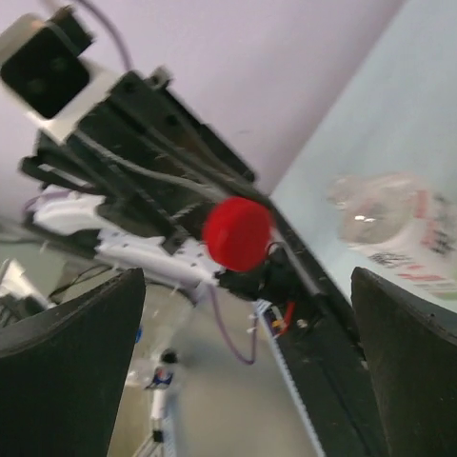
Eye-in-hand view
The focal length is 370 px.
The left/right displacement of the red cap at <238, 226> relative to the tool tip is 0.4 cm left.
Measured along the approach axis, the fingertips are short of the red cap at <238, 226> by 2.1 cm.
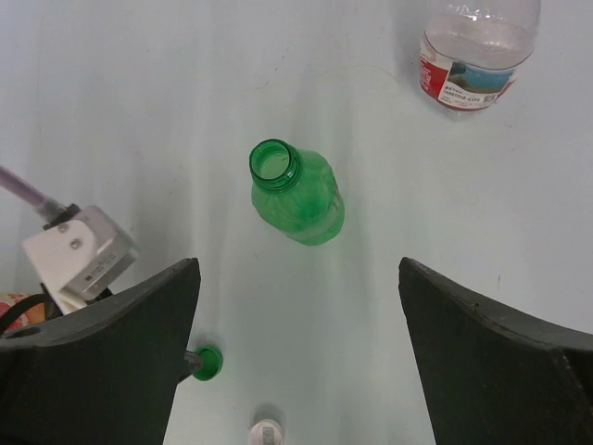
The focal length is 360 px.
The left/right displacement of the white cap at <266, 431> relative to the tool tip is 3.0 cm left.
Measured along the approach axis, the fingertips are short of the green bottle at <295, 194> by 7.1 cm.
